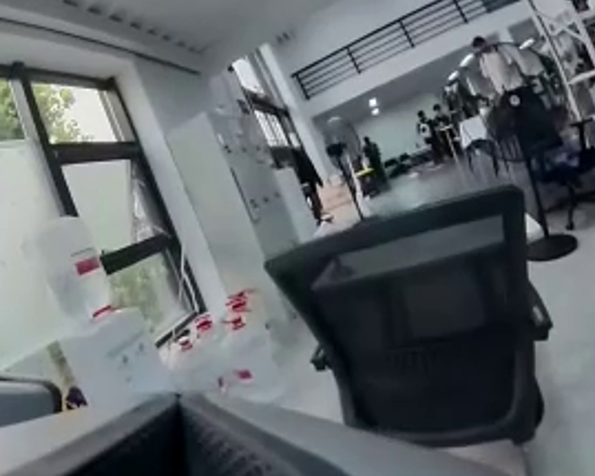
how far is the spot at pixel x=394, y=32 from the spot at pixel x=255, y=344 in real life
(Unit: meters) No need to be exact.
6.2
Is the spot at pixel x=116, y=215 nearer the camera than the spot at pixel x=12, y=195, or is it the reverse?
spot at pixel x=12, y=195
Tell me the distance from the viewpoint to the spot at pixel x=78, y=65. (Unit: meters) No need to be exact.
2.0
how far past the spot at pixel x=113, y=127 is the spot at pixel x=394, y=32, depth-wise
(Unit: meters) No need to be exact.
3.4
Is the spot at pixel x=255, y=344 at a shallower depth than the spot at pixel x=235, y=288?
yes
How far are the spot at pixel x=235, y=288 and the spot at pixel x=116, y=215 from each other? (Unit: meters) No need to be exact.
1.1
How far is the spot at pixel x=12, y=195 from the spot at pixel x=113, y=127? (Unit: meters) No need to be exact.
1.2
